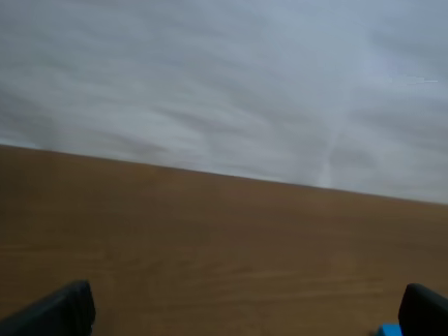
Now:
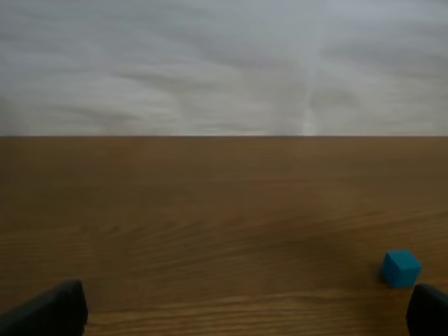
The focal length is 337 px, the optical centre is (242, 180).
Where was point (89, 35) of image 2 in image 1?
[136, 73]
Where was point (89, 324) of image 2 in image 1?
out of view
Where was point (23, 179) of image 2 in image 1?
[56, 197]
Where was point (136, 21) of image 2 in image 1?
[180, 66]
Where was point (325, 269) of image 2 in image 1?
[321, 331]
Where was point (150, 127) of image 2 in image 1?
[176, 160]
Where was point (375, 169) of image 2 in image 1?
[381, 231]
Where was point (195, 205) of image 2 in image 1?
[209, 246]
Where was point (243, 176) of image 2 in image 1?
[257, 222]
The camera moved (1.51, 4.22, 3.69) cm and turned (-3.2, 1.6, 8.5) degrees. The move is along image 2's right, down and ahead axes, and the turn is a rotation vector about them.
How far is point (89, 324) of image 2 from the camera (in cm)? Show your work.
Match in image 1: out of view, so can't triangulate
Depth ≈ 28.4 cm
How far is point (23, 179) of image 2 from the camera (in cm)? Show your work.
Match in image 1: (56, 197)
Lens distortion: small
With the camera's turn undone = (56, 197) rotated by (3.2, -1.6, -8.5) degrees = (47, 207)
Disparity in y = 207 - 179 = 28 px
Pixels from centre = 207 - 180 = 27 px
Depth = (focal length * move down - pixels from centre * move ahead) / disparity = (337 * 4.22 - 27 * 3.69) / 28 = (1422.14 - 99.63) / 28 = 1322.51 / 28 = 47.2 cm
